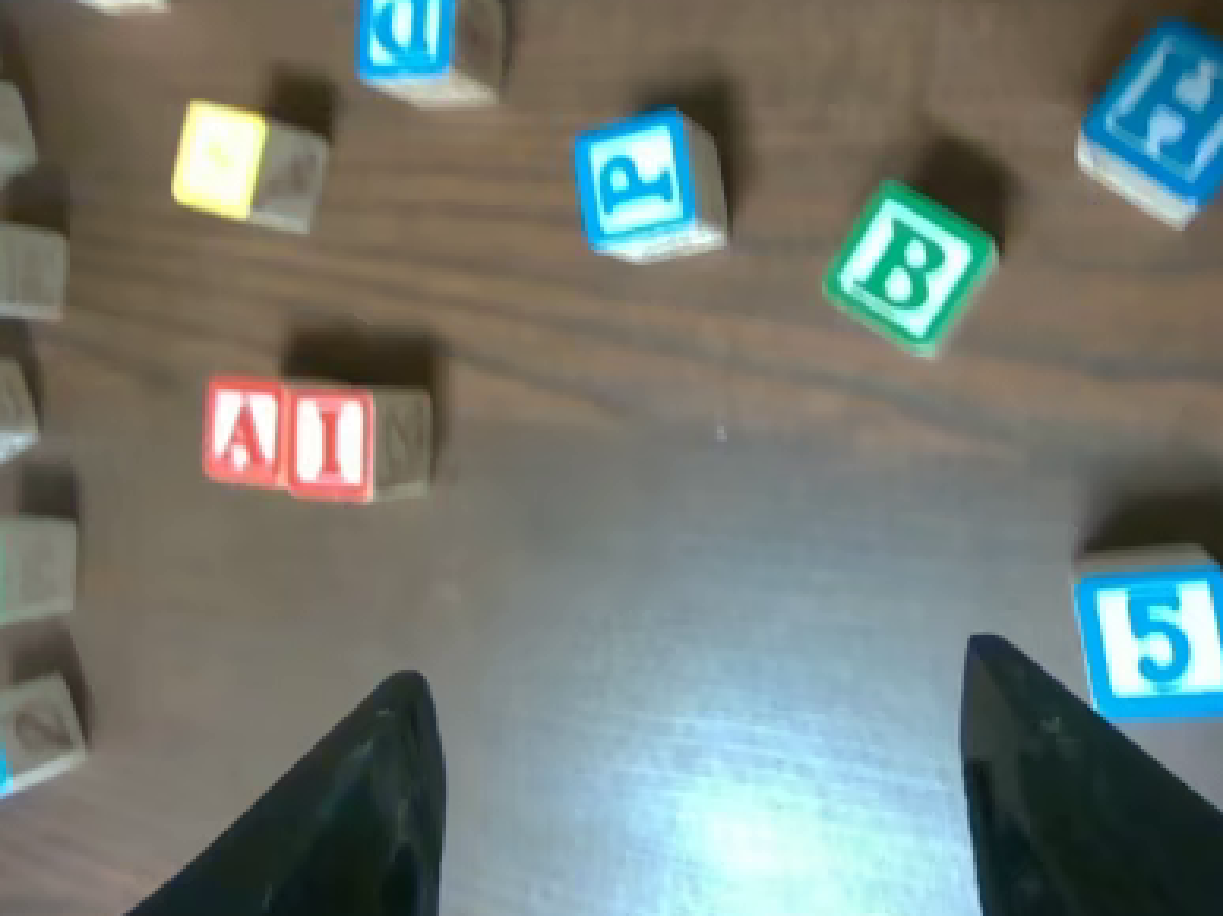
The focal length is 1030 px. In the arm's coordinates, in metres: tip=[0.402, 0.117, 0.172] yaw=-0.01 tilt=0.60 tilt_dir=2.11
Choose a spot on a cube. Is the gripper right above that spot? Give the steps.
Cube: at (434, 20)
Spot straight below the gripper: (902, 553)
Gap right in the picture ≈ -0.119 m
Gap up in the picture ≈ 0.143 m
Picture right, in the arm's axes = (cos(yaw), sin(yaw)) = (cos(-0.01), sin(-0.01)) = (1.000, -0.010)
Picture up, in the arm's axes = (-sin(yaw), cos(yaw)) = (0.010, 1.000)
Move = gap right × picture right + gap up × picture up = -0.119 × (1.000, -0.010) + 0.143 × (0.010, 1.000) = (-0.118, 0.144) m
Target = tip + move = (0.402, 0.117) + (-0.118, 0.144) = (0.284, 0.261) m
Distance to move = √((-0.118)² + 0.144²) = 0.186 m
Lined up (within 0.02 m)? 0.186 ≥ 0.02, so no
